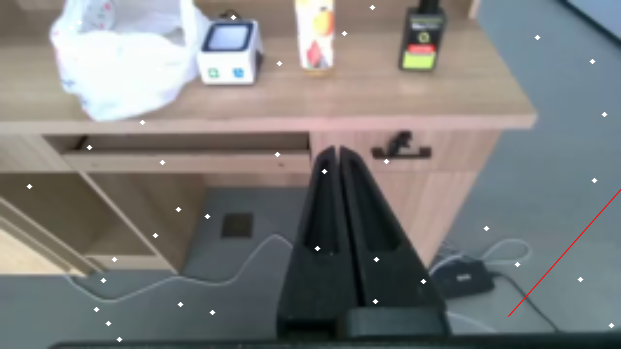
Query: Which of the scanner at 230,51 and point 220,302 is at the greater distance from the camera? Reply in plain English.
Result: Of the scanner at 230,51 and point 220,302, the more distant from the viewpoint is point 220,302.
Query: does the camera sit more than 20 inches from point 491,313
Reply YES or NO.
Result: YES.
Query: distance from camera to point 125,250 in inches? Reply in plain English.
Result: The photo places point 125,250 at a depth of 40.9 inches.
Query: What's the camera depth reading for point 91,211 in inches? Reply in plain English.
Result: Seen from the camera, point 91,211 lies at a depth of 42.1 inches.
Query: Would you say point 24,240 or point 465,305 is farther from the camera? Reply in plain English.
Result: Between point 465,305 and point 24,240, the one that lies farther from the camera is point 465,305.
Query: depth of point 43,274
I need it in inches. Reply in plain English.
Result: From the viewpoint of this photo, point 43,274 is 44.7 inches away.
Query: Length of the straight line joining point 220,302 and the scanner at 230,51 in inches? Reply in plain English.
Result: Taking depth into account, point 220,302 and the scanner at 230,51 are 32.6 inches apart.
